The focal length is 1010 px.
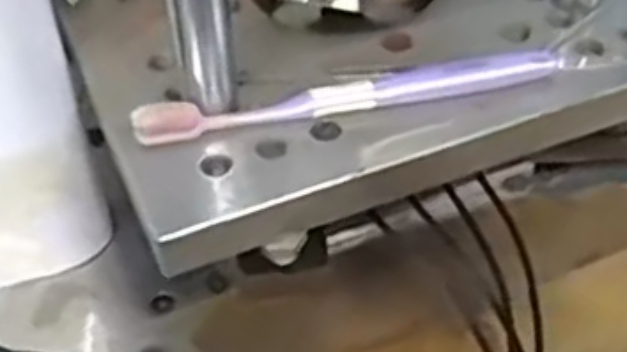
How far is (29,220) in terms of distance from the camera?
51.7 cm

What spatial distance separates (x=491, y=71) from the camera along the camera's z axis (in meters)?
0.445

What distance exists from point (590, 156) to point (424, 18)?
0.145m

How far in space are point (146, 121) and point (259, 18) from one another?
0.352 feet

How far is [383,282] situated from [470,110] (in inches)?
4.22

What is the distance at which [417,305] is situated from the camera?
499mm

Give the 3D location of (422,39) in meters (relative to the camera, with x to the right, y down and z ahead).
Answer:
(0.052, -0.065, 0.480)

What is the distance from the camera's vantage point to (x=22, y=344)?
0.499 m

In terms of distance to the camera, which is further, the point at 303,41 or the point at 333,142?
the point at 303,41

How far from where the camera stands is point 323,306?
1.629 ft

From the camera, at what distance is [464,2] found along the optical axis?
0.499 m

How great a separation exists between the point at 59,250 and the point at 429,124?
0.219 meters

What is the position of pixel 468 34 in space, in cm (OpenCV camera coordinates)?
(7.6, -7.0, 49.0)

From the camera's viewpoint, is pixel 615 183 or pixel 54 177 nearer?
pixel 54 177

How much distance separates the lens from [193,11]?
402mm

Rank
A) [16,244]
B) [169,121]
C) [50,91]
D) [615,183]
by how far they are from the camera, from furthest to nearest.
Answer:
[615,183] > [16,244] > [50,91] > [169,121]

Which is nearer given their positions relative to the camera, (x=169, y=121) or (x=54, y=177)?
(x=169, y=121)

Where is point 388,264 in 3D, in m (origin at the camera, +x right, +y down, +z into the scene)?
(0.038, 0.045, 0.507)

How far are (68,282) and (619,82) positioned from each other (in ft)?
0.956

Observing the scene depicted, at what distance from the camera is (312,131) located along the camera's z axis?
17.05 inches

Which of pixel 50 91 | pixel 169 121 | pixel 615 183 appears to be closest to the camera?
pixel 169 121

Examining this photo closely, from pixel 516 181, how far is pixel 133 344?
0.231 metres

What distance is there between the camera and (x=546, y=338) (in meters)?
0.501
